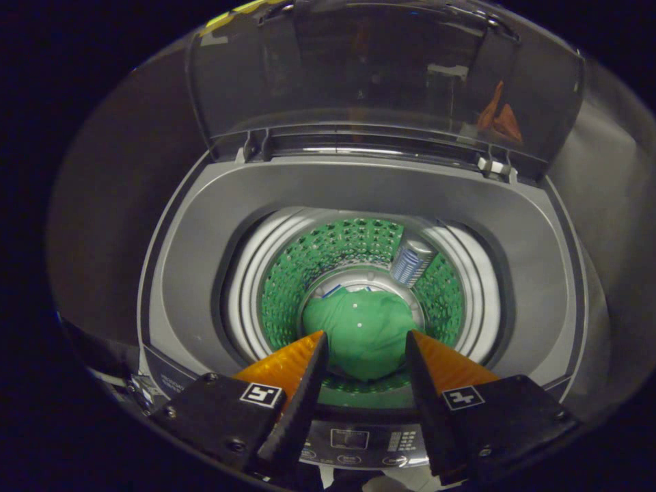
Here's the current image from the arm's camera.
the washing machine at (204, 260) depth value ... 7.9 in.
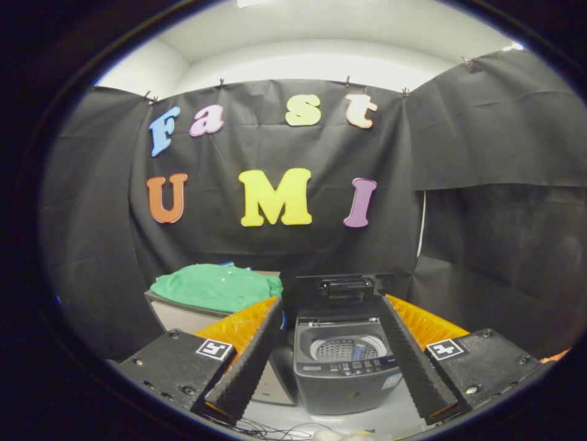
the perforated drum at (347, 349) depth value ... 24.0 in.
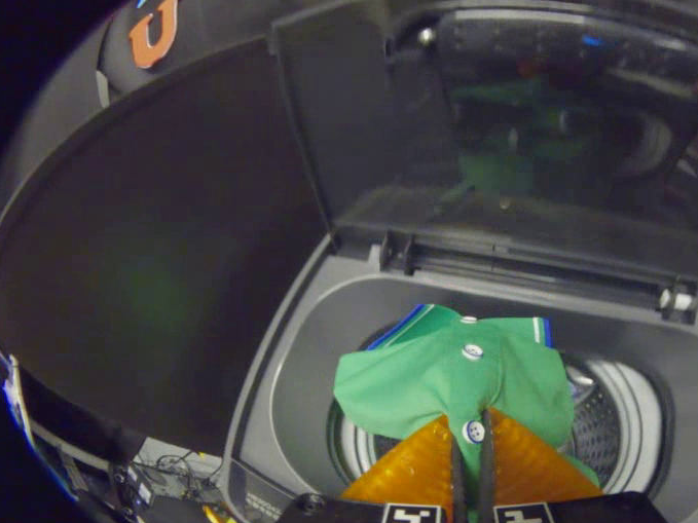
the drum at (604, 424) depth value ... 7.2 in.
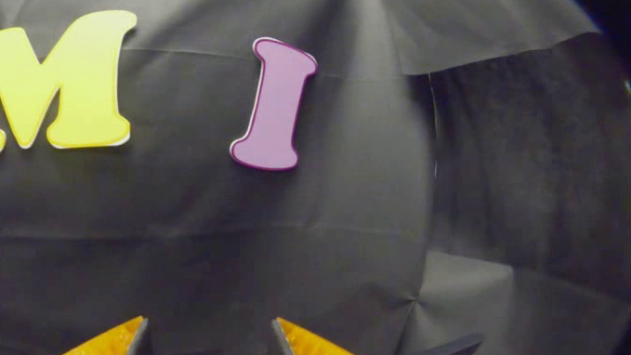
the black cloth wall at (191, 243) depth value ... 19.1 in.
